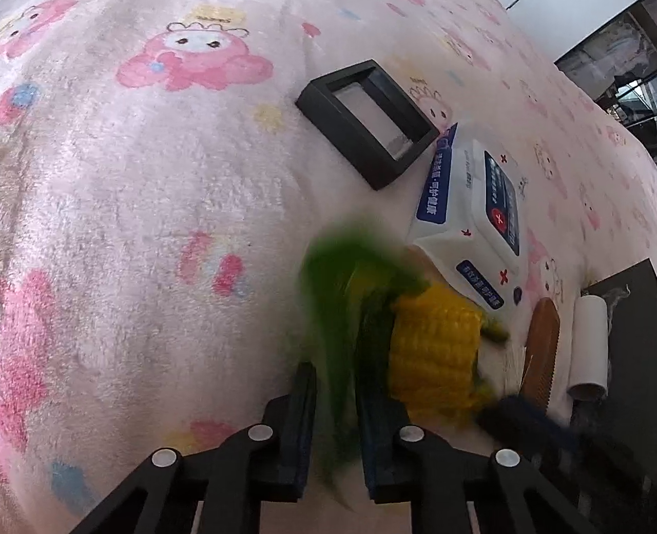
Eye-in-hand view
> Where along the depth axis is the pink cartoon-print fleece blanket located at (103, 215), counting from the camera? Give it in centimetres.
9.5
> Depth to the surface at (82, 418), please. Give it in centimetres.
7.2
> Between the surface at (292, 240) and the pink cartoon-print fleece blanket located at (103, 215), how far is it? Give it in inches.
3.1
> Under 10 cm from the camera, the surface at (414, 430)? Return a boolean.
true
